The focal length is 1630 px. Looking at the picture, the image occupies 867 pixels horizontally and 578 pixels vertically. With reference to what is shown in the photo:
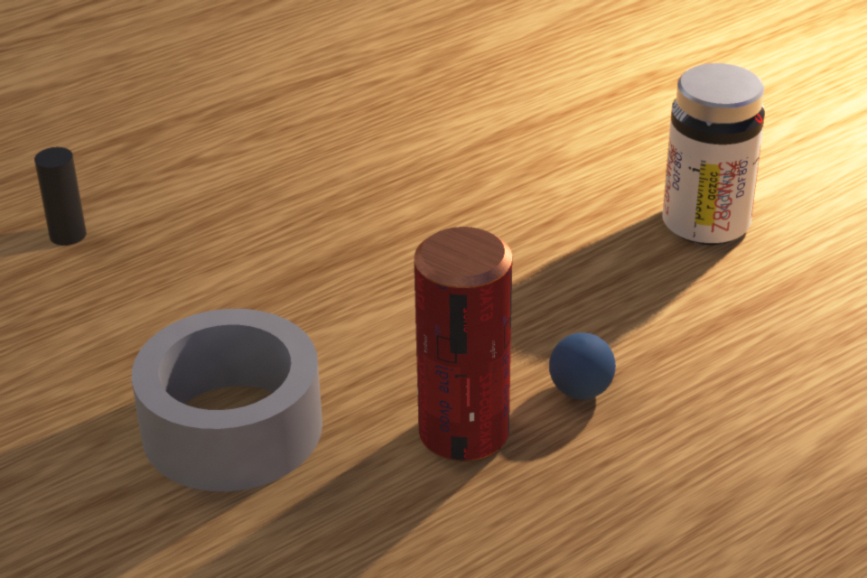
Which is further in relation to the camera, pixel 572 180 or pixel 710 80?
pixel 572 180

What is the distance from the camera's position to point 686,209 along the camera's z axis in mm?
1086

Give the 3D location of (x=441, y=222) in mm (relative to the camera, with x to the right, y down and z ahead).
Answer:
(5, -46, 1130)

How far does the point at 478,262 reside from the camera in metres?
0.868

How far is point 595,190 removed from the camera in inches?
45.62

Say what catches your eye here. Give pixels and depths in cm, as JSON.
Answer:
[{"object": "can", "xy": [463, 342], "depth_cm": 88.1}, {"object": "cylinder", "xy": [60, 196], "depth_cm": 109.0}]

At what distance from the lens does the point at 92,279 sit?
1084 millimetres

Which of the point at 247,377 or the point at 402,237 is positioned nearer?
the point at 247,377

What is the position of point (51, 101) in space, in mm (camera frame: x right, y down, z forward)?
(-297, -146, 1267)

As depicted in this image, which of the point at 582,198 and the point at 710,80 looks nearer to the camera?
the point at 710,80

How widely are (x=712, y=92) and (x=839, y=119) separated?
223 mm

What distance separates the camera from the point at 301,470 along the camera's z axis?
93.6 centimetres

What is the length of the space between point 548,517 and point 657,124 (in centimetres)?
42.3

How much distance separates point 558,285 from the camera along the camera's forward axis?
1.071 metres

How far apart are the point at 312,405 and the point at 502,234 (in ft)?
0.798

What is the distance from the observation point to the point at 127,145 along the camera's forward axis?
3.984ft

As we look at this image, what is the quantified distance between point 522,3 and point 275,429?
23.48 inches

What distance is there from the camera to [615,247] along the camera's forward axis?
1.103m
